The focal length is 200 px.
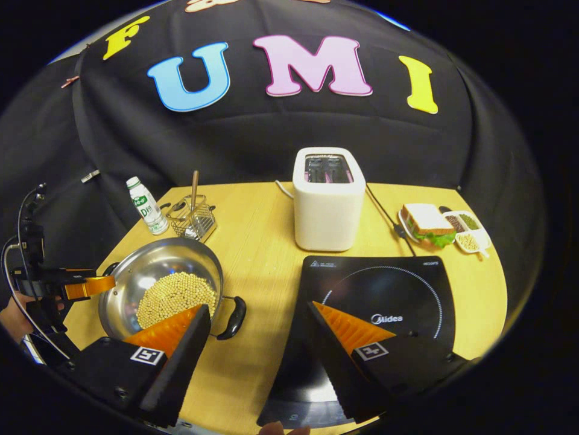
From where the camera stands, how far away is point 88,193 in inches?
20.01

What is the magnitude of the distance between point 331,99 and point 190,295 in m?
0.757

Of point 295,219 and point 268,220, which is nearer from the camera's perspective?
point 295,219

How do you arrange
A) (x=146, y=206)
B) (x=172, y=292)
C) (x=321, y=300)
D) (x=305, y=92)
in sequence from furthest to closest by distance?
1. (x=305, y=92)
2. (x=146, y=206)
3. (x=172, y=292)
4. (x=321, y=300)

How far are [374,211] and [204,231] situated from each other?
0.455 meters

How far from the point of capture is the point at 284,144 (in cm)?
68.0

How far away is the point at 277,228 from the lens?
1.586 ft

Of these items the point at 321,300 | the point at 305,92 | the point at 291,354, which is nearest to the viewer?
the point at 291,354

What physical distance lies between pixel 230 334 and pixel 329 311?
0.603ft

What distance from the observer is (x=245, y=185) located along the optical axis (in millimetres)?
697

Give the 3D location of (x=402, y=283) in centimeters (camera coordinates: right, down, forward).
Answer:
(19.1, 11.7, 26.4)

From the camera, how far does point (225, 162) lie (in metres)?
0.717

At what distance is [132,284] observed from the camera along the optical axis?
28.6cm

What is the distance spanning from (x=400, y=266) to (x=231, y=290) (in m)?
0.318

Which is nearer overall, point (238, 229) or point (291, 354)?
point (291, 354)

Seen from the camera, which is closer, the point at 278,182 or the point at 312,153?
the point at 312,153

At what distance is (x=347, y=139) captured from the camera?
2.147 ft

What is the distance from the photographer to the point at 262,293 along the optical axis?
1.098 feet

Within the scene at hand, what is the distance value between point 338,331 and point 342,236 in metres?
0.281

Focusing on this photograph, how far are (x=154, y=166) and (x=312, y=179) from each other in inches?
27.89

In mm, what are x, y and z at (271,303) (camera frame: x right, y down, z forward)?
(-27, 174, 317)

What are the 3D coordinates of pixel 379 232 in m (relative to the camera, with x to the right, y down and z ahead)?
(0.221, 0.038, 0.439)

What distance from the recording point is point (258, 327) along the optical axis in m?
0.276
